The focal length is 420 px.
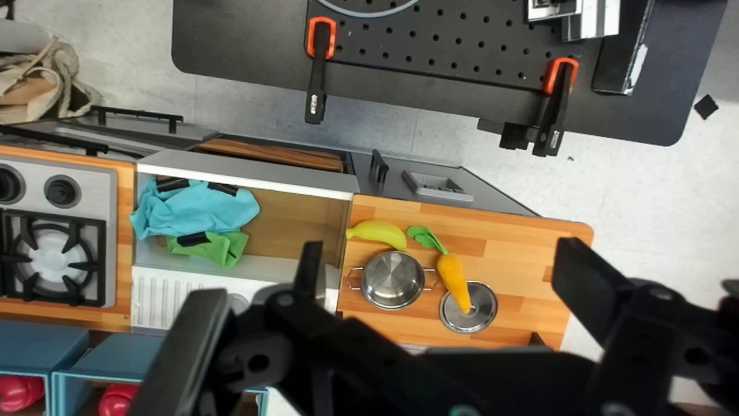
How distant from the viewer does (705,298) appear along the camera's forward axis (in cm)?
143.5

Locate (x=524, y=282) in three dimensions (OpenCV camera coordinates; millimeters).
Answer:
(261, 123, 719)

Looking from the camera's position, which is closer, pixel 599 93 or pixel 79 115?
pixel 599 93

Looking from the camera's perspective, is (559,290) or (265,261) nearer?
(559,290)

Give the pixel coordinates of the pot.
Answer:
(394, 278)

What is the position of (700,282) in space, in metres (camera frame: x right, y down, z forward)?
(1.104, 0.242, 1.418)

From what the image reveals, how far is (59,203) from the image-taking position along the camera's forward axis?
653mm

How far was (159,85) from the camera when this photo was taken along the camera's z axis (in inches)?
46.01

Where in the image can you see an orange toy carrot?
(452, 278)

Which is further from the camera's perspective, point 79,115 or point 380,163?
point 79,115

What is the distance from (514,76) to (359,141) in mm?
741

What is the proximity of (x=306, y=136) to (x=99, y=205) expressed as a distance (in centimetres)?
64.9

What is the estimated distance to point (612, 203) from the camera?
133.0 centimetres

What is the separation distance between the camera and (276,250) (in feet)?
2.604

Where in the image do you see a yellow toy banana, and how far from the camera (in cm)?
(377,233), 65.7 cm

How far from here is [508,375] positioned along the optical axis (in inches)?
3.53

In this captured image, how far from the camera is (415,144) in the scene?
49.17 inches

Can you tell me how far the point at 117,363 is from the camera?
24.48 inches

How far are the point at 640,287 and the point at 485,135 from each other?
118.4cm

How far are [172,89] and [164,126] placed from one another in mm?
176

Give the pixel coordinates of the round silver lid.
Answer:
(484, 312)
